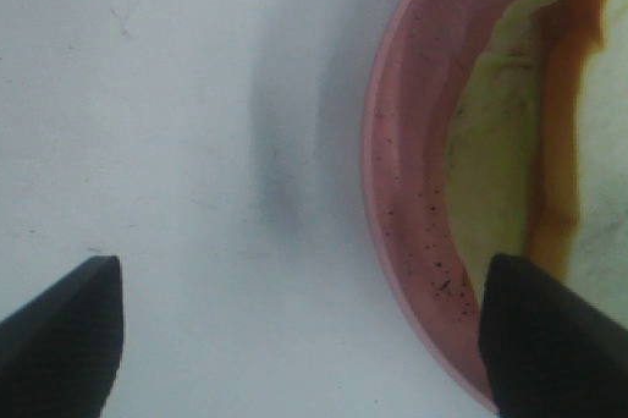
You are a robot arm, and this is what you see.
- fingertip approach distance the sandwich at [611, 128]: 0.076 m
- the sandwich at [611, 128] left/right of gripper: Right
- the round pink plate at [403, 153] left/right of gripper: Right
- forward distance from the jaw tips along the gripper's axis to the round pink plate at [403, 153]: 0.109 m
